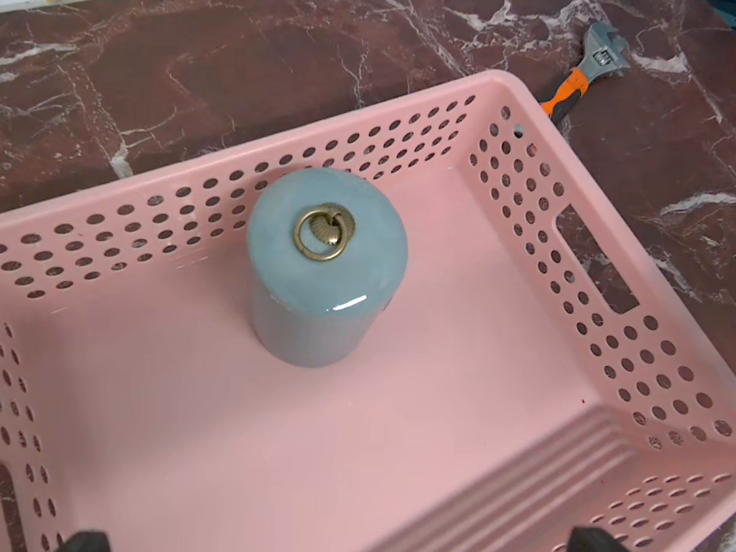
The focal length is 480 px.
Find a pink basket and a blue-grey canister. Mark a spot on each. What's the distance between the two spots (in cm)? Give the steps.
Pink basket: pixel (340, 515), depth ~ 26.7 cm
Blue-grey canister: pixel (326, 232), depth ~ 22.4 cm
Offset across the image ~ 14.3 cm
Depth offset = 26.7 - 22.4 = 4.3 cm
Distance = sqrt(offset across the image**2 + depth offset**2) = sqrt(14.3**2 + 4.3**2) = 14.9 cm
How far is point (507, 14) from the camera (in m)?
0.47
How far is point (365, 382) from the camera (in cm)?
29.8
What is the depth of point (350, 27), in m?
0.43
